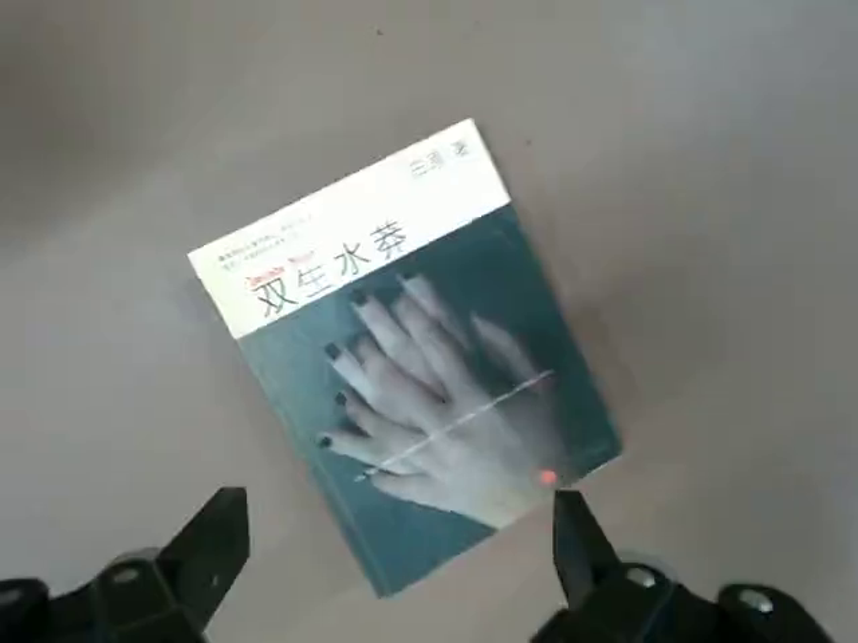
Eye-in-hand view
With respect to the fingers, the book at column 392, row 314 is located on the left.
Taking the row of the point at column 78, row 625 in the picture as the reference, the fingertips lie above it.
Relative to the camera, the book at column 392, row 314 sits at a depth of 11.1 inches.
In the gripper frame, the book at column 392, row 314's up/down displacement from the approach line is 1.7 inches up.
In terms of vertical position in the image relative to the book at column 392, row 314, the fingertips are further down.
